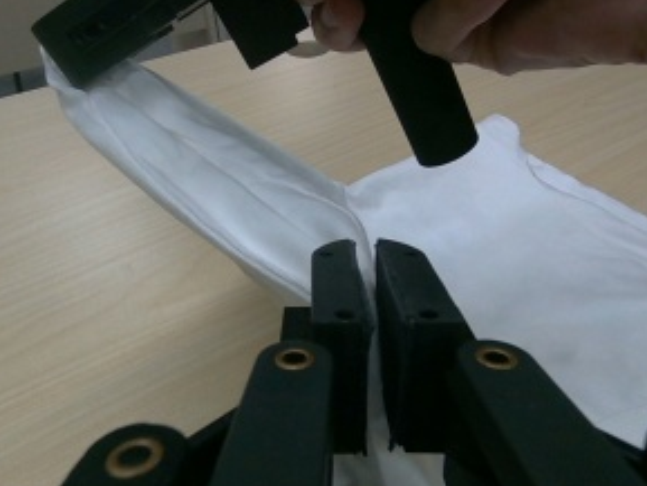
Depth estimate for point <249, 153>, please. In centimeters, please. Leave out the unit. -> 15.9
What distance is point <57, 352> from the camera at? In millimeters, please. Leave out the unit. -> 249
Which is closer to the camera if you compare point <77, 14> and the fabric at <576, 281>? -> point <77, 14>
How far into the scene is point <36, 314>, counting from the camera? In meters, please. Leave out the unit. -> 0.268
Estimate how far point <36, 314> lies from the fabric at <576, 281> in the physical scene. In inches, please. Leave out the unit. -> 11.9
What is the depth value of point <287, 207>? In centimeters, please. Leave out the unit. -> 14.0
